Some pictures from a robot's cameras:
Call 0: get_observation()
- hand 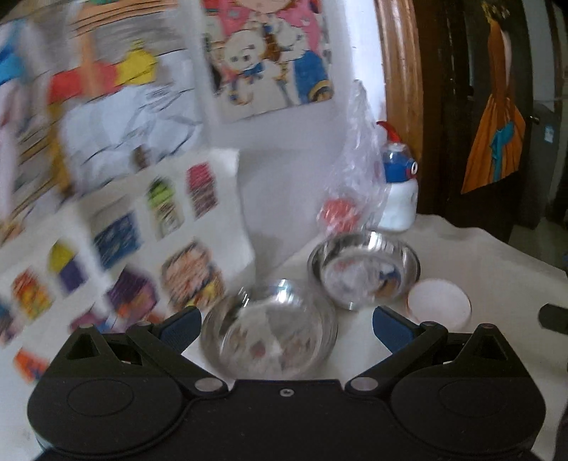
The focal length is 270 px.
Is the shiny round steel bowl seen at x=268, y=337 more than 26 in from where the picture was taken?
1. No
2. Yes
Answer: 1
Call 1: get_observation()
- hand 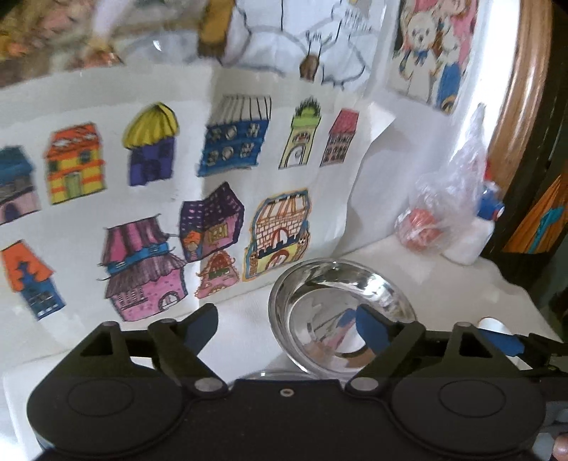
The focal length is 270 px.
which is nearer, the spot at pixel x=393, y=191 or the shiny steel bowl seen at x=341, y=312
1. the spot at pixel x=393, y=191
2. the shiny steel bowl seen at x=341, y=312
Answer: 2
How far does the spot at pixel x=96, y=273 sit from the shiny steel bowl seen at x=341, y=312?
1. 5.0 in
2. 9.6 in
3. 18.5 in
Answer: 2
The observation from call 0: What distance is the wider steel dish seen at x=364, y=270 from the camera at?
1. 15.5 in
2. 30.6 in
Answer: 1
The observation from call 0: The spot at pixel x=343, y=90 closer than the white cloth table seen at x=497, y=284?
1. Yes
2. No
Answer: 2
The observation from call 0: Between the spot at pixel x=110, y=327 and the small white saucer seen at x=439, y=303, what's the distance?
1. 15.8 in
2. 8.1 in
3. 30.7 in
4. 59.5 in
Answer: 1
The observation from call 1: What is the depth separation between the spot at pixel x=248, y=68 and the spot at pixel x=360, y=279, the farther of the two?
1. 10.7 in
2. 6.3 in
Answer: 2
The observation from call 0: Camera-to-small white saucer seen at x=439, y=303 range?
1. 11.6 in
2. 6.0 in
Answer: 1
